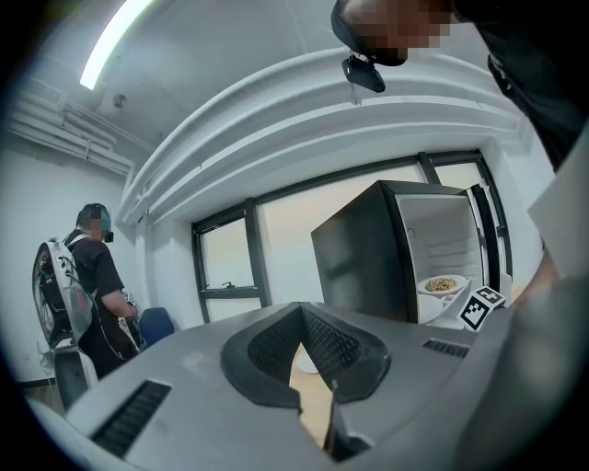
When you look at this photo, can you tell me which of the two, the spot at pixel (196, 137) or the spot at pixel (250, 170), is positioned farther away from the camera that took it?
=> The spot at pixel (250, 170)
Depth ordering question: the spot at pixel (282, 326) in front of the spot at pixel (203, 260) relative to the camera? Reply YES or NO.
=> YES
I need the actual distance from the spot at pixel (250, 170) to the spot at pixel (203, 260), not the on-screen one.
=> 47.0 inches
